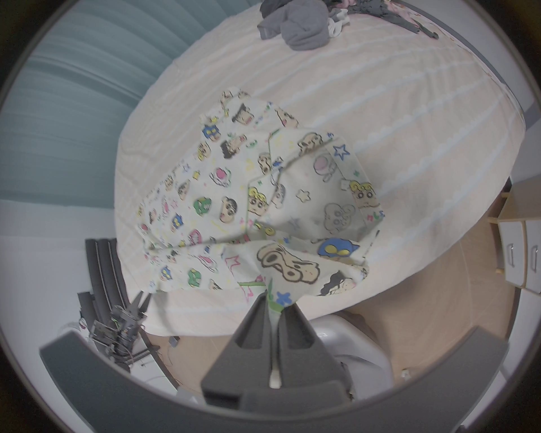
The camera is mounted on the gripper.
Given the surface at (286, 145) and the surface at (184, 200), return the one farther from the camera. the surface at (184, 200)
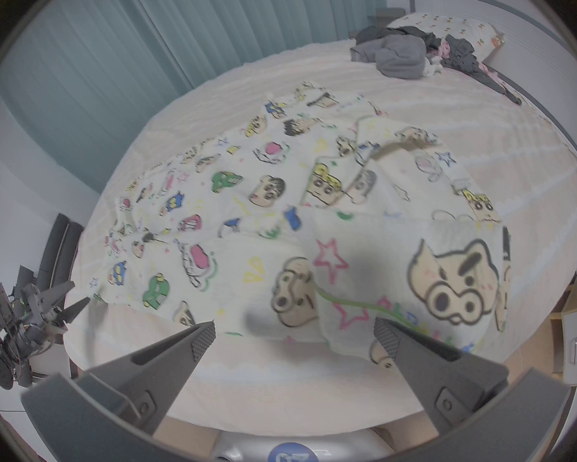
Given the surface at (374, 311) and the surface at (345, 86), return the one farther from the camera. the surface at (345, 86)
